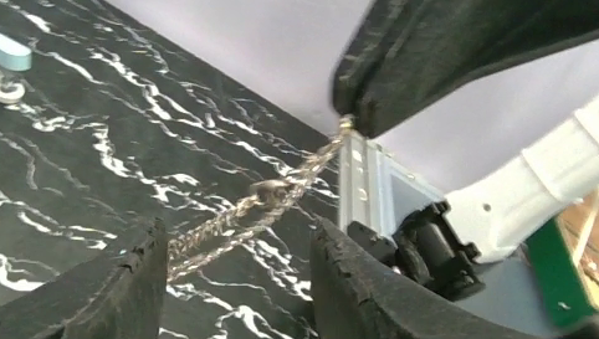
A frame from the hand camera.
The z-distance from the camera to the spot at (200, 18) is 0.694m.
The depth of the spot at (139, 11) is 0.674m.
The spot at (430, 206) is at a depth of 0.512m.
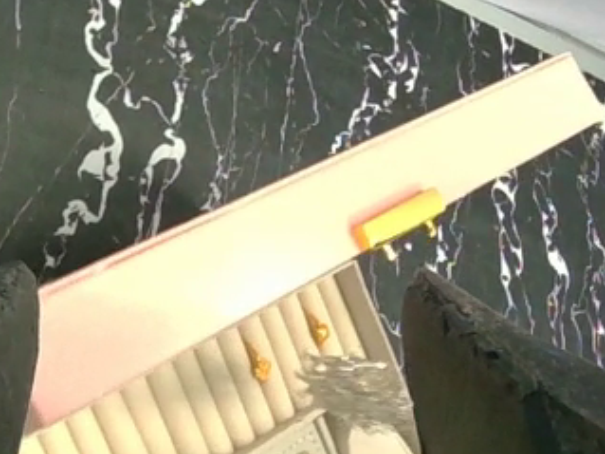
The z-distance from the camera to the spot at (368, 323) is 0.445m.
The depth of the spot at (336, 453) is 0.425m.
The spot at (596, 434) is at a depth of 0.078m.
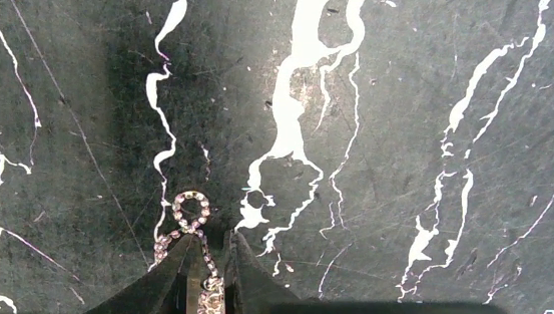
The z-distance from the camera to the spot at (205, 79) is 0.120m.
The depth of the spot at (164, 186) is 0.134m.
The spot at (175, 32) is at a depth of 0.112m.
